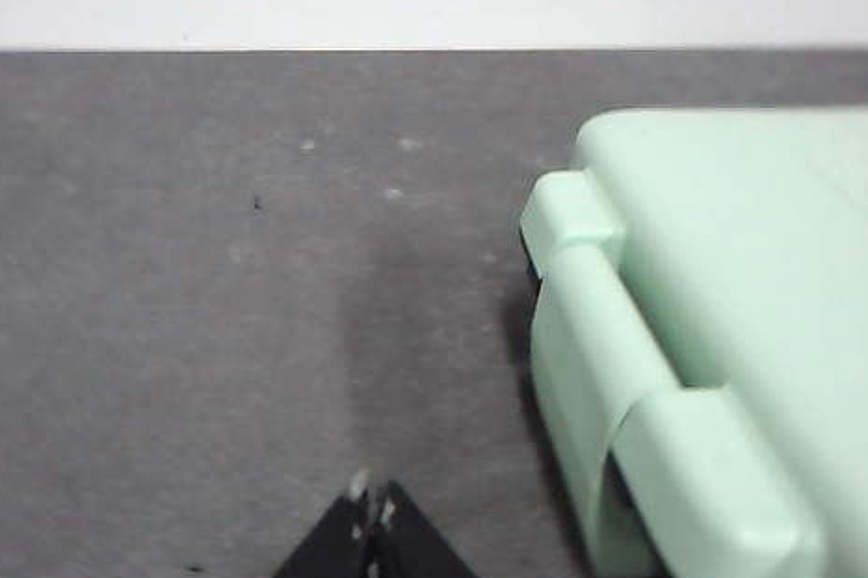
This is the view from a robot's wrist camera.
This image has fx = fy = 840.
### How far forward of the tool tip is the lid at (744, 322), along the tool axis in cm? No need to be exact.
around 9 cm

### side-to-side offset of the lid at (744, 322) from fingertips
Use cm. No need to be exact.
9 cm to the right

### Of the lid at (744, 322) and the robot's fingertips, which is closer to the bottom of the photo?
the robot's fingertips

